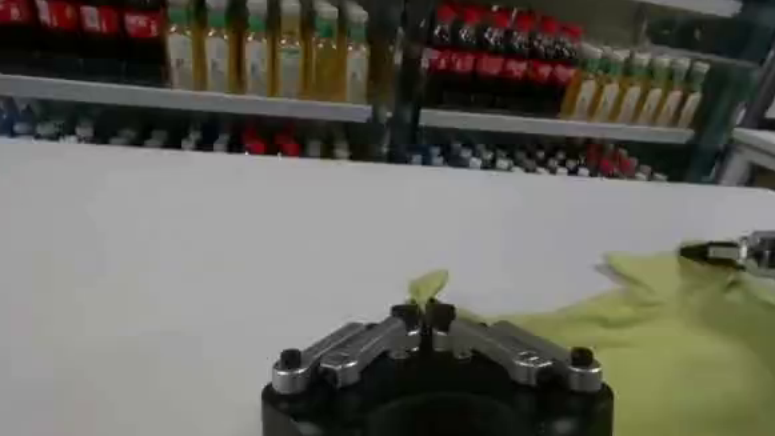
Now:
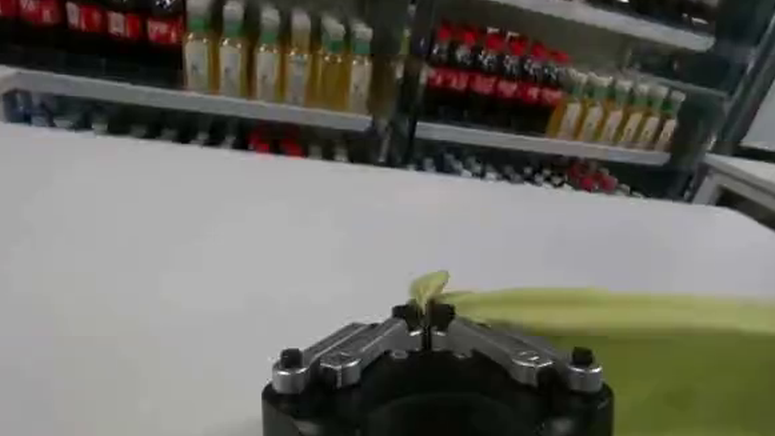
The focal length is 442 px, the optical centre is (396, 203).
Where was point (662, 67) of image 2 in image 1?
[681, 37]
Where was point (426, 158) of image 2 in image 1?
[432, 146]
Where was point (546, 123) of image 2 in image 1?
[559, 103]
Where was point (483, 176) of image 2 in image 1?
[494, 164]
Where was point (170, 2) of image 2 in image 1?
out of view
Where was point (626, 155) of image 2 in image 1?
[646, 133]
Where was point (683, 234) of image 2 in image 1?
[726, 222]
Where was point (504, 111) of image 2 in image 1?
[514, 93]
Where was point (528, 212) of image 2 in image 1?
[549, 207]
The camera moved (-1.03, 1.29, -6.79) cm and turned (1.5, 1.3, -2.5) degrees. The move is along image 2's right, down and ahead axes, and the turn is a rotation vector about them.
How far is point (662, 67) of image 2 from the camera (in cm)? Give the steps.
In image 1: (681, 37)
Lens distortion: small
Without the rotation = (681, 37) rotated by (-1.5, -1.3, 2.5) degrees = (671, 64)
Shift in x = 671 - 662 = 9 px, too small to triangulate
Estimated depth ≈ 148.5 cm
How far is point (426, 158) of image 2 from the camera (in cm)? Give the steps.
In image 1: (432, 146)
Lens distortion: small
Without the rotation = (432, 146) rotated by (-1.5, -1.3, 2.5) degrees = (424, 159)
Shift in x = 424 - 426 = -2 px, too small to triangulate
Estimated depth ≈ 134.8 cm
